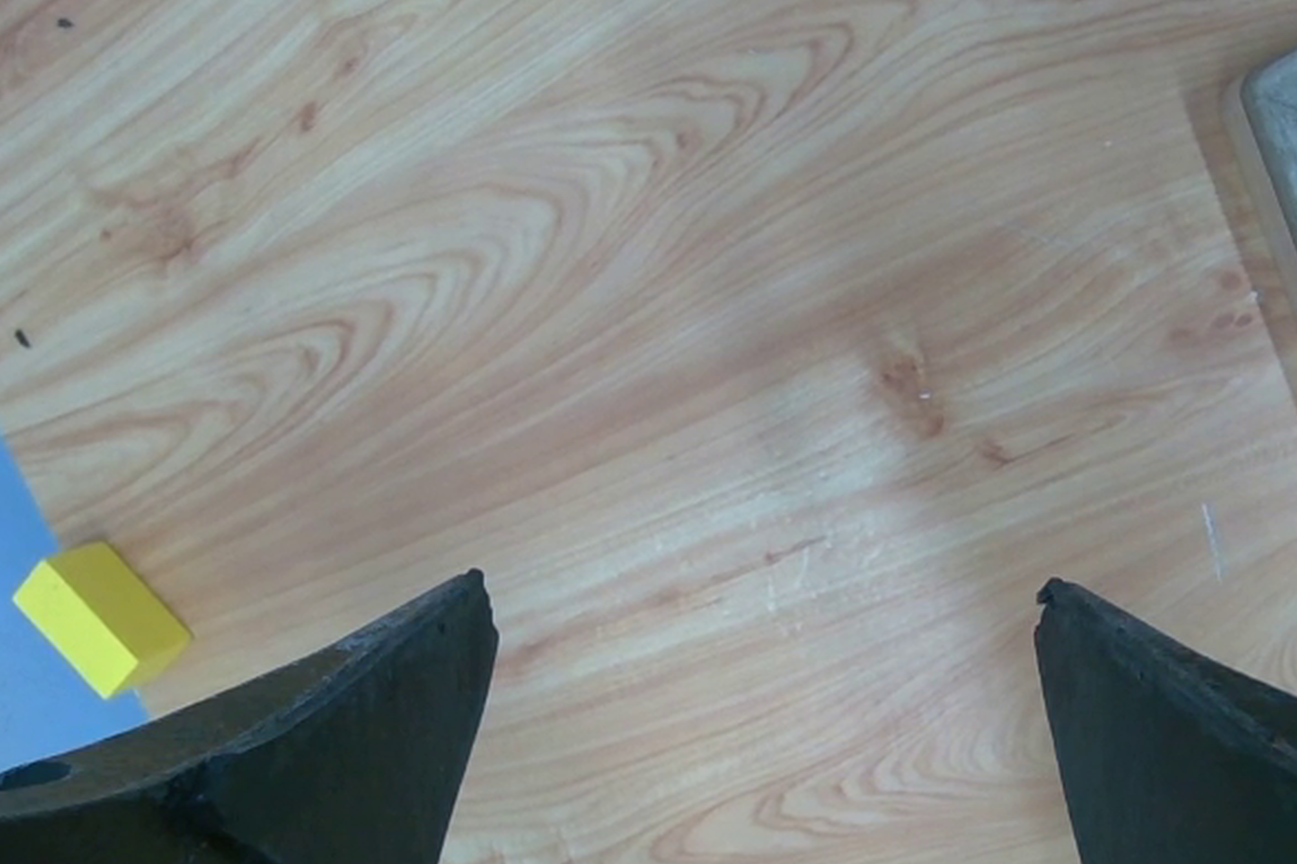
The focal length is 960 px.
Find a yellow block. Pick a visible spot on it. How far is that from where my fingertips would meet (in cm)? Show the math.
Where the fingertips would meet: at (763, 598), depth ≈ 14.9 cm
Yellow block: at (89, 604), depth ≈ 33.4 cm
Forward = object depth − fingertip depth = 33.4 − 14.9 = 18.5 cm
Right of the fingertips ≈ -24.0 cm
Down from the fingertips ≈ 2.4 cm
Total distance = √(forward² + right² + down²) = √(18.5² + (-24.0)² + 2.4²) = 30.4 cm
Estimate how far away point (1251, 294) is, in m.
0.257
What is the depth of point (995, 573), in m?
0.288
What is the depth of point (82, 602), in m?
0.333
